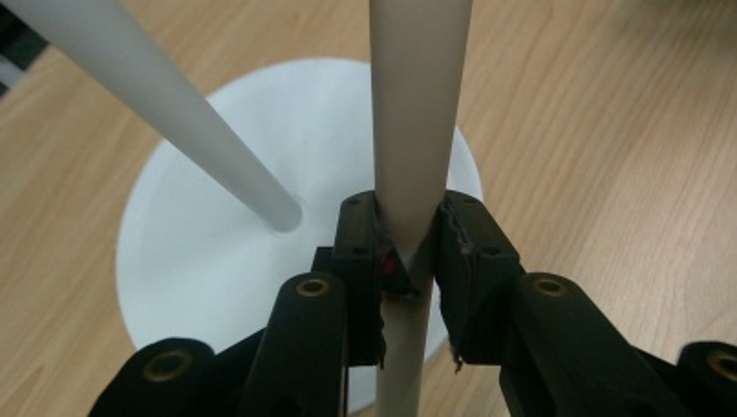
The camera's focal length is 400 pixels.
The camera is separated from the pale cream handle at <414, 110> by 78 mm.
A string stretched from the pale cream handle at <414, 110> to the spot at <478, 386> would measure 151 mm.
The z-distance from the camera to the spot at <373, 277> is 76 mm.
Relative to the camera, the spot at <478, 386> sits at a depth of 181 mm.
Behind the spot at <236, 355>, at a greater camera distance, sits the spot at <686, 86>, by 144 mm.
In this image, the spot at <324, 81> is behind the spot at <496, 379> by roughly 65 mm.
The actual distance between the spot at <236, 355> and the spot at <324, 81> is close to 207 mm.
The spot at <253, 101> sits 253 mm from the camera.
